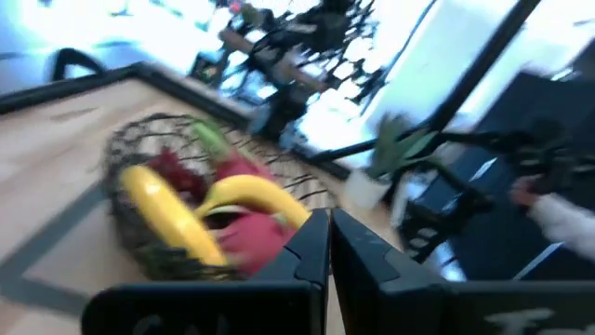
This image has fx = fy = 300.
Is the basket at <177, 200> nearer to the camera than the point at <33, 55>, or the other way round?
basket at <177, 200>
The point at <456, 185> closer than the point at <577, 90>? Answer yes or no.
Yes.
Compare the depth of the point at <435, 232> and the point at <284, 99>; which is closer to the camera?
point at <284, 99>
